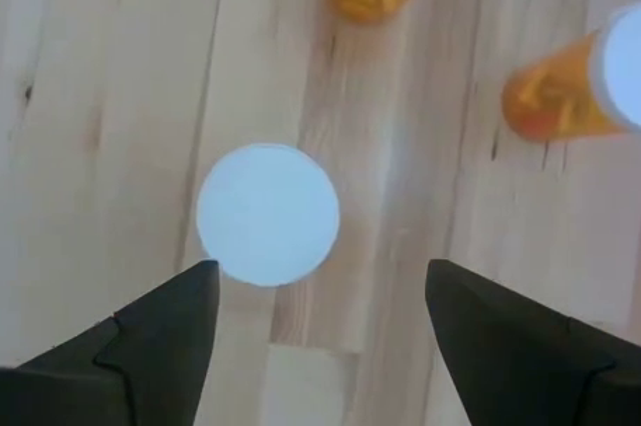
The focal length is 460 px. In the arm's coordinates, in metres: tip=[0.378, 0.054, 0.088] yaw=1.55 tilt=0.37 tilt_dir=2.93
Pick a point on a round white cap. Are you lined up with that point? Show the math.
Round white cap: at (268, 198)
Going straight down, the gripper lands at: (306, 259)
Gap right in the picture ≈ -0.012 m
Gap up in the picture ≈ 0.020 m
Picture right, in the arm's axes = (cos(yaw), sin(yaw)) = (cos(1.55), sin(1.55)) = (0.021, 1.000)
Picture up, in the arm's axes = (-sin(yaw), cos(yaw)) = (-1.000, 0.021)
Move = gap right · picture right + gap up · picture up = -0.012 · (0.021, 1.000) + 0.020 · (-1.000, 0.021) = (-0.020, -0.012) m
Target = tip + move = (0.378, 0.054) + (-0.020, -0.012) = (0.358, 0.042) m
Distance to move = √((-0.020)² + (-0.012)²) = 0.023 m
Lined up (within 0.02 m)? 0.023 ≥ 0.02, so no
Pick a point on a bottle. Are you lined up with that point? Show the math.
Bottle: at (636, 79)
Going straight down, the gripper lands at: (306, 259)
Gap right in the picture ≈ 0.111 m
Gap up in the picture ≈ 0.059 m
Picture right, in the arm's axes = (cos(yaw), sin(yaw)) = (cos(1.55), sin(1.55)) = (0.021, 1.000)
Picture up, in the arm's axes = (-sin(yaw), cos(yaw)) = (-1.000, 0.021)
Move = gap right · picture right + gap up · picture up = 0.111 · (0.021, 1.000) + 0.059 · (-1.000, 0.021) = (-0.057, 0.112) m
Target = tip + move = (0.378, 0.054) + (-0.057, 0.112) = (0.321, 0.166) m
Distance to move = √((-0.057)² + 0.112²) = 0.126 m
Lined up (within 0.02 m)? 0.126 ≥ 0.02, so no
